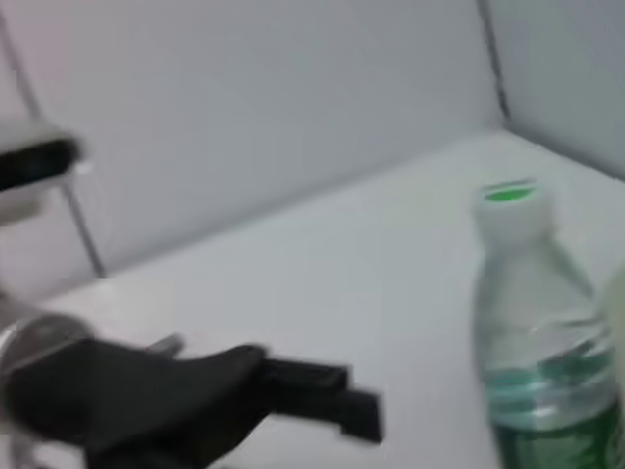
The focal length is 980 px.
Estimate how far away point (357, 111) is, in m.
0.903
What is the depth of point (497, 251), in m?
0.393
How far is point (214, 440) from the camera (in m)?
0.395
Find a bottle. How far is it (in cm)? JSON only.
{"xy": [539, 328], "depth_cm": 39.6}
